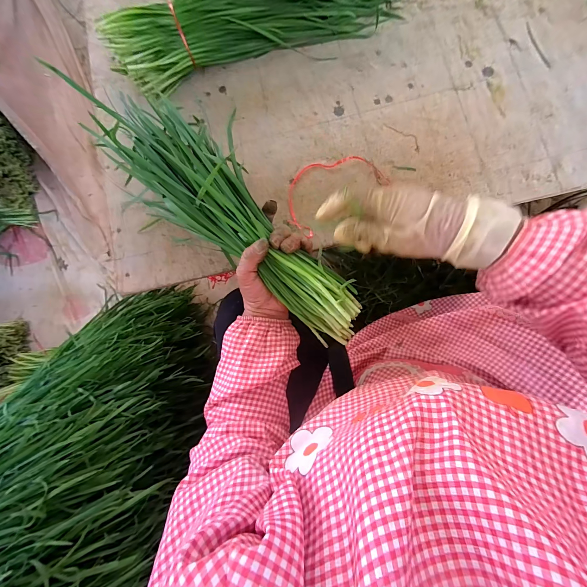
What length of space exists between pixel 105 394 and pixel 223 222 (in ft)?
1.456

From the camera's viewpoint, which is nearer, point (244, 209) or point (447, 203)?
point (447, 203)

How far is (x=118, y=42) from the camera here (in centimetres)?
40.4

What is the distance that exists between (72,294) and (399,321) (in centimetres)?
96.6

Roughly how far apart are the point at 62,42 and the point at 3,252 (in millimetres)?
752

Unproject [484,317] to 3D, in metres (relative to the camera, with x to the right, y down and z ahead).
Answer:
(0.282, 0.036, 0.398)

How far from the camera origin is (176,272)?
43.8 cm

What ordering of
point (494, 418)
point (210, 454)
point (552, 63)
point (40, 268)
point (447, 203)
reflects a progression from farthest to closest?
point (40, 268) > point (552, 63) > point (210, 454) > point (447, 203) > point (494, 418)

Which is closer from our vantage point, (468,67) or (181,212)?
(181,212)

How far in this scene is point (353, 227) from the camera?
260 millimetres

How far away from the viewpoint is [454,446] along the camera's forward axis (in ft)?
0.554

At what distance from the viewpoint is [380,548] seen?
13.6 centimetres

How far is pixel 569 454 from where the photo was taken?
0.593 feet

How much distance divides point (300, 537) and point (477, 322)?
1.265 feet

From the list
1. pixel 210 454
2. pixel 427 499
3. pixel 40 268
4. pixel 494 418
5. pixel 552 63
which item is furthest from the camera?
pixel 40 268

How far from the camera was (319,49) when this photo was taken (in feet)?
1.506

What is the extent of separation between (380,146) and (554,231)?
30.3 centimetres

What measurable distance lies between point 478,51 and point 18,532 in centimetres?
99.4

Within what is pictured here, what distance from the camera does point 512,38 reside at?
0.428 metres

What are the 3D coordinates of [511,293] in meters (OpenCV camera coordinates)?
(0.180, 0.000, 0.222)

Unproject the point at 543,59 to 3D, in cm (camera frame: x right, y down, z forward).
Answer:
(38.7, -36.2, 41.6)

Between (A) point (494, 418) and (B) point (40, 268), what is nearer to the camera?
(A) point (494, 418)

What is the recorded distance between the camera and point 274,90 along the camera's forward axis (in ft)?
1.503
